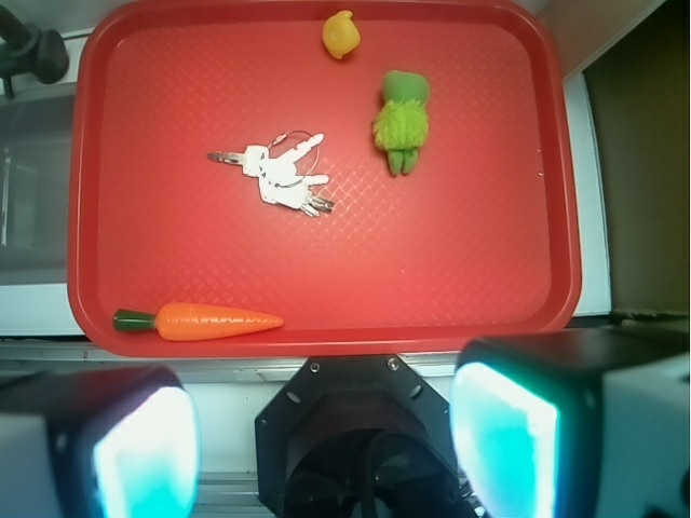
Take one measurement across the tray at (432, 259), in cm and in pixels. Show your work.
True size: about 41.5 cm
Opposite edges: (71, 179), (572, 179)
Size in the image = 572 - 71 = 501 px
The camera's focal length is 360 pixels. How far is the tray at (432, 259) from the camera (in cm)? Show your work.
Depth = focal length * true size / size in the image = 360 * 41.5 / 501 = 29.8 cm
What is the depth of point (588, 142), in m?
0.31
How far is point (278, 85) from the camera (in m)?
0.30
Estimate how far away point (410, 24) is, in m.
0.30
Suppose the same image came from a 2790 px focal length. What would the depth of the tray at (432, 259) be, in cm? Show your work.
Depth = focal length * true size / size in the image = 2790 * 41.5 / 501 = 231.1 cm
